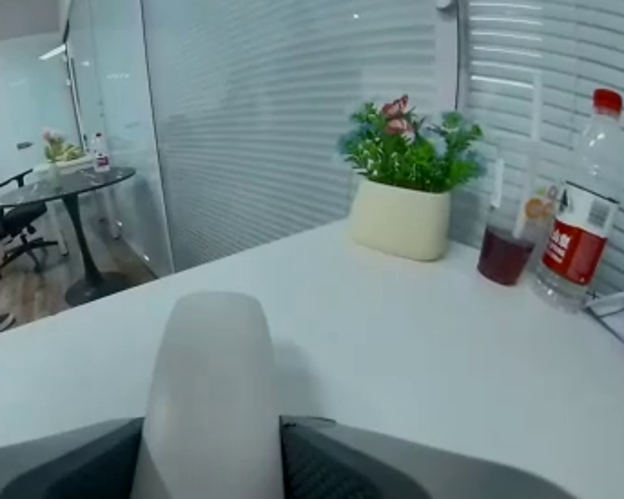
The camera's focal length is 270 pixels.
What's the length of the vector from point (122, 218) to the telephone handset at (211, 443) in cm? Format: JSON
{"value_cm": 235.0}
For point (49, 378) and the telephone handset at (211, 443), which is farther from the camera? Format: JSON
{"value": "point (49, 378)"}
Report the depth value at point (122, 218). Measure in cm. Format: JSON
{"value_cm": 186.7}
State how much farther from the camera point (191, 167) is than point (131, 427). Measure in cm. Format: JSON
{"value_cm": 82.9}
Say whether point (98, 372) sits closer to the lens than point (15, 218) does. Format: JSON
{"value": true}
